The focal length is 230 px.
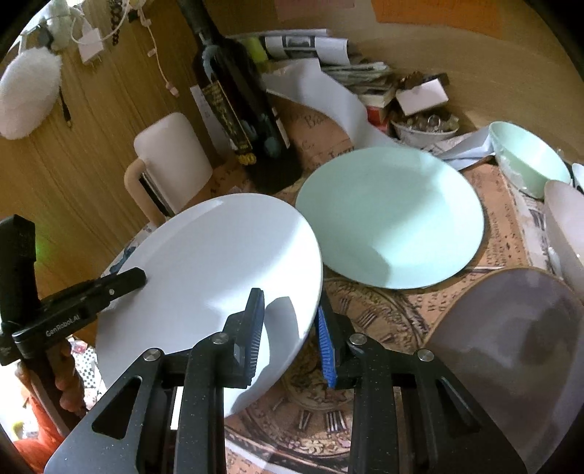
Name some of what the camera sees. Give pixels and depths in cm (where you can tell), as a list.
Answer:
- translucent cup (566, 226)
- mint green plate (391, 219): 19.2 cm
- cluttered small bowl (423, 128): 22.3 cm
- pinkish plate (511, 350)
- mint green bowl (526, 160)

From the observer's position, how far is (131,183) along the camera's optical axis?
0.695ft

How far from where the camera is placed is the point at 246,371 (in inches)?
2.62

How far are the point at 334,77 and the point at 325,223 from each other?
184 mm

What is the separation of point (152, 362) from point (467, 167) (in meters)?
0.341

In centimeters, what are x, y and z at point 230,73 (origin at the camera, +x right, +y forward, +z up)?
(-6.1, 19.0, 18.6)

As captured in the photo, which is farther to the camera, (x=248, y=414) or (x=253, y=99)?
(x=253, y=99)

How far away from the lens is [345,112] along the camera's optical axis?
0.231 m

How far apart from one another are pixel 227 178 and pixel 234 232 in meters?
0.159

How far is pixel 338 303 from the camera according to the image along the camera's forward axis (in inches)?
5.89

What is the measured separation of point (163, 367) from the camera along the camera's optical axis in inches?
2.47

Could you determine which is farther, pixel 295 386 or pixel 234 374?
pixel 295 386

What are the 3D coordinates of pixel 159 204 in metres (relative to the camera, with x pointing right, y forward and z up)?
(-0.170, 0.267, 0.053)

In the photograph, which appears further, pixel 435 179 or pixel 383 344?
pixel 435 179

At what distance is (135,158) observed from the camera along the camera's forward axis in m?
0.249

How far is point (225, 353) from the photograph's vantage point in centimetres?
7.2

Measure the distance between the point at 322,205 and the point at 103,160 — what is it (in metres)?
0.288

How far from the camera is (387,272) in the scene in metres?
0.155
